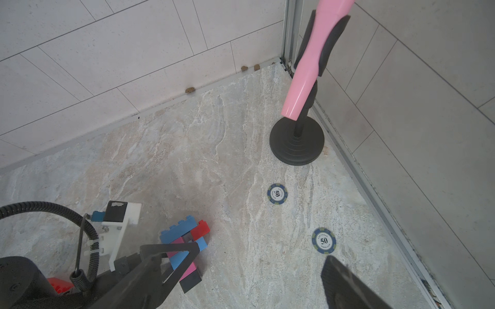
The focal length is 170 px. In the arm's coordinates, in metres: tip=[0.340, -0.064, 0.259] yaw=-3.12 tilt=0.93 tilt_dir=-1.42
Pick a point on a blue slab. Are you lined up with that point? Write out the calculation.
Blue slab: at (179, 230)
Going straight down, the gripper lands at: (263, 257)
Error right in the picture ≈ -0.144 m
Error up in the picture ≈ 0.038 m
Picture right, in the arm's axes = (cos(yaw), sin(yaw)) = (cos(-3.12), sin(-3.12)) = (-1.000, -0.022)
Picture up, in the arm's axes = (-sin(yaw), cos(yaw)) = (0.022, -1.000)
Move = error right × picture right + error up × picture up = -0.144 × (-1.000, -0.022) + 0.038 × (0.022, -1.000) = (0.145, -0.035) m
Target = tip + move = (0.340, -0.064) + (0.145, -0.035) = (0.485, -0.099) m
Distance to move = √(0.145² + (-0.035)²) = 0.149 m
Lined up (within 0.02 m)? 0.149 ≥ 0.02, so no
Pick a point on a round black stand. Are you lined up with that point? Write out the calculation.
Round black stand: at (296, 145)
Going straight down, the gripper lands at: (263, 257)
Error right in the picture ≈ 0.079 m
Error up in the picture ≈ 0.195 m
Picture right, in the arm's axes = (cos(yaw), sin(yaw)) = (cos(-3.12), sin(-3.12)) = (-1.000, -0.022)
Picture up, in the arm's axes = (-sin(yaw), cos(yaw)) = (0.022, -1.000)
Move = error right × picture right + error up × picture up = 0.079 × (-1.000, -0.022) + 0.195 × (0.022, -1.000) = (-0.075, -0.197) m
Target = tip + move = (0.340, -0.064) + (-0.075, -0.197) = (0.265, -0.261) m
Distance to move = √((-0.075)² + (-0.197)²) = 0.211 m
Lined up (within 0.02 m)? 0.211 ≥ 0.02, so no
